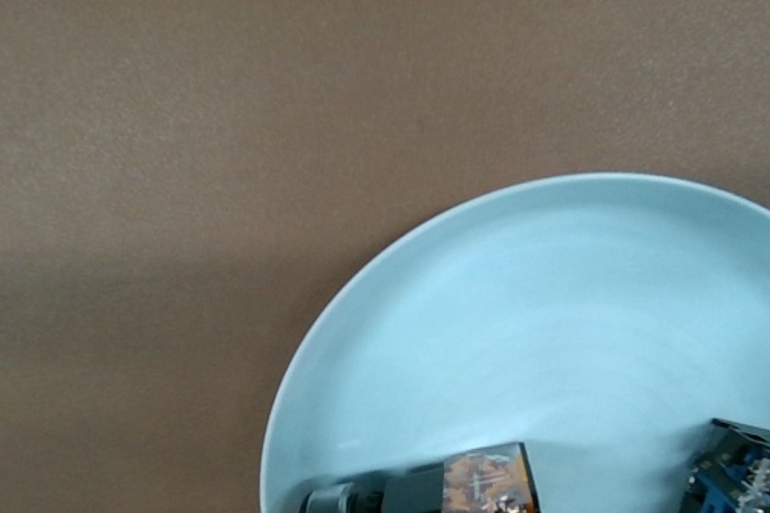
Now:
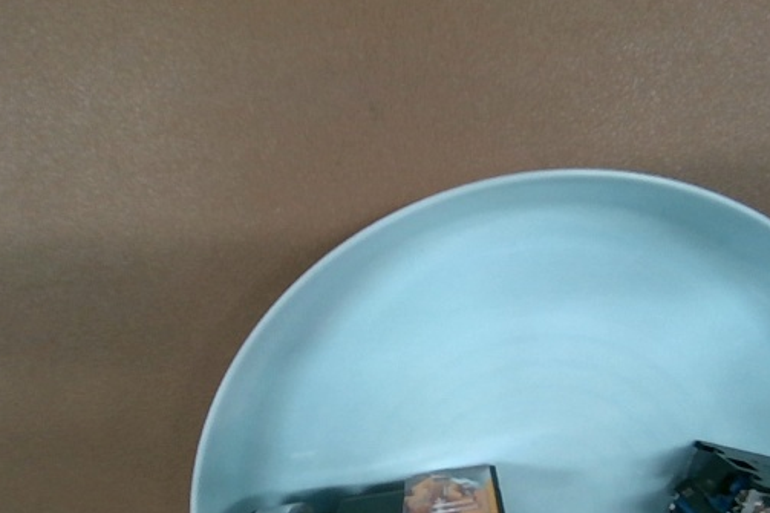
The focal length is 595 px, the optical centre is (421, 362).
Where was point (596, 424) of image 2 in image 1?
[621, 404]
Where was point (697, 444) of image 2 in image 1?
[714, 421]
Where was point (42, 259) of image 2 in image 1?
[129, 258]
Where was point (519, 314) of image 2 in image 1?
[551, 303]
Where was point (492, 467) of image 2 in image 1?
[521, 444]
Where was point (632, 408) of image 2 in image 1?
[654, 388]
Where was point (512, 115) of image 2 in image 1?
[543, 126]
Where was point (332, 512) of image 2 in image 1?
[381, 489]
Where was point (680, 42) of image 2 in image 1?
[694, 58]
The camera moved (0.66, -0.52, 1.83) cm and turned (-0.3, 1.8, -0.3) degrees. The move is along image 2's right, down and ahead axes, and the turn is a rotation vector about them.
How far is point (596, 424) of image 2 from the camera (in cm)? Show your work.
In image 1: (621, 404)
Lens distortion: small
Without the rotation = (621, 404) rotated by (0.3, -1.8, 0.3) degrees = (600, 401)
Shift in y = 401 - 424 = -23 px
Pixels from centre = 401 - 362 = 39 px
Depth = (focal length * move down - pixels from centre * move ahead) / shift = (595 * (-0.52) - 39 * 1.83) / (-23) = (-309.4 - 71.37) / (-23) = -380.77 / (-23) = 16.6 cm
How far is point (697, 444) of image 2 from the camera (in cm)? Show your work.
In image 1: (714, 421)
Lens distortion: small
Without the rotation = (714, 421) rotated by (0.3, -1.8, 0.3) degrees = (691, 418)
Shift in y = 418 - 444 = -26 px
Pixels from centre = 418 - 362 = 56 px
Depth = (focal length * move down - pixels from centre * move ahead) / shift = (595 * (-0.52) - 56 * 1.83) / (-26) = (-309.4 - 102.48) / (-26) = -411.88 / (-26) = 15.8 cm
